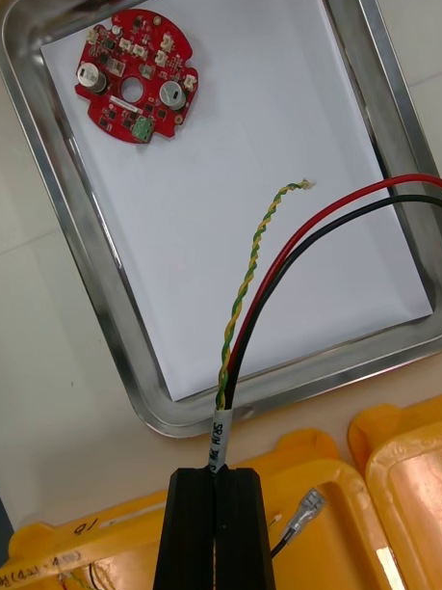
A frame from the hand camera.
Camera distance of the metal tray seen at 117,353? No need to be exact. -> It's 11 inches away.
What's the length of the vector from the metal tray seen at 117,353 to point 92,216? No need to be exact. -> Looks like 4 inches.
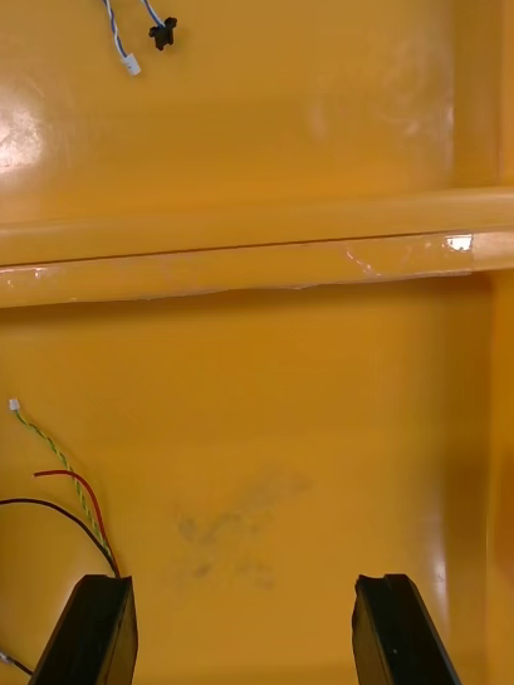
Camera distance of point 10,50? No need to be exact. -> It's 9 inches away.
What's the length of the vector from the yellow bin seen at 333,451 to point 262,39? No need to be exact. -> Looks like 8 inches.
